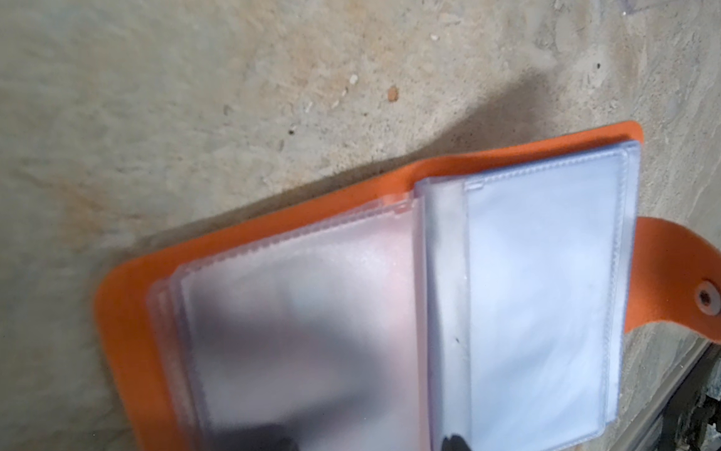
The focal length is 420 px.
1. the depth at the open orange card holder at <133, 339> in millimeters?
I'd estimate 74 mm.
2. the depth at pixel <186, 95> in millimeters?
I'd estimate 74 mm.
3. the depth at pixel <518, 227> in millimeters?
I'd estimate 108 mm.
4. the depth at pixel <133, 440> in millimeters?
I'd estimate 80 mm.
